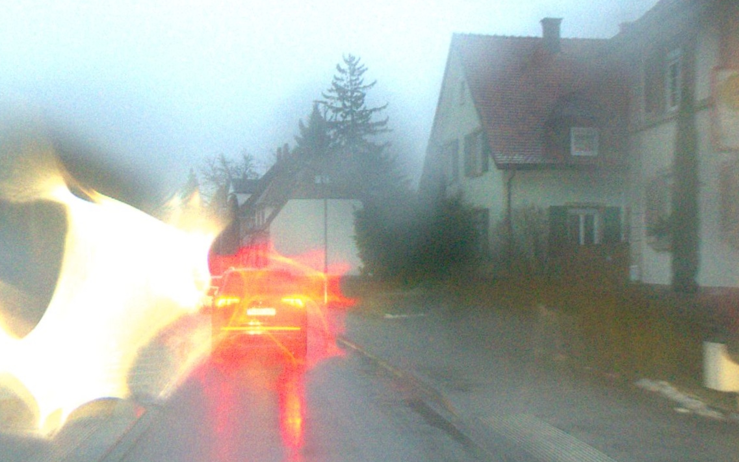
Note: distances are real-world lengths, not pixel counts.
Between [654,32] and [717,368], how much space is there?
14660 mm

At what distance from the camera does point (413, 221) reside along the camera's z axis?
34288mm

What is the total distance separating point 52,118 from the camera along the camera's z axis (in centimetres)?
1151

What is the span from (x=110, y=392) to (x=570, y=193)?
2799 centimetres

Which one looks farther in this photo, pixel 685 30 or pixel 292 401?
pixel 685 30

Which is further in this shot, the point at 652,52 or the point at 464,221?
the point at 464,221

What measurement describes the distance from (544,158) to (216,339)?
69.5 feet

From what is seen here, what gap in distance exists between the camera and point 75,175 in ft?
38.2

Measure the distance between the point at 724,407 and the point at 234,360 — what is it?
31.2 ft

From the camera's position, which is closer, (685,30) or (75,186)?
(75,186)

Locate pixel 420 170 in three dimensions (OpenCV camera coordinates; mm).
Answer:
(1983, -2235, 41201)

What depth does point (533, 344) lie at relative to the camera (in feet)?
61.8

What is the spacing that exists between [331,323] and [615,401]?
7617 millimetres

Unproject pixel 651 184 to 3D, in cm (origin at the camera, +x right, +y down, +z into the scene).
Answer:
(656, -103, 2487)

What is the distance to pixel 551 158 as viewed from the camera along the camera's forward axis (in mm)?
37240

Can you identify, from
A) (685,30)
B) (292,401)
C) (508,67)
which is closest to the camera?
(292,401)

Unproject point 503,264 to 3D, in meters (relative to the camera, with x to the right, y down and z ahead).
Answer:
(4.68, 1.14, 37.00)

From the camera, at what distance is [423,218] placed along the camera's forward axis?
112ft

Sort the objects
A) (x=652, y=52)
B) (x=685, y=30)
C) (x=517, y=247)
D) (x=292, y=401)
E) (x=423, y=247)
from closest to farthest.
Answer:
(x=292, y=401), (x=685, y=30), (x=652, y=52), (x=423, y=247), (x=517, y=247)

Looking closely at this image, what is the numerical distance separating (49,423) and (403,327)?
23268 millimetres

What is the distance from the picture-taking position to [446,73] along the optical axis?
140 feet

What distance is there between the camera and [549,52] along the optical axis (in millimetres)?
41609

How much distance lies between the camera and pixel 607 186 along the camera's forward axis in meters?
37.8
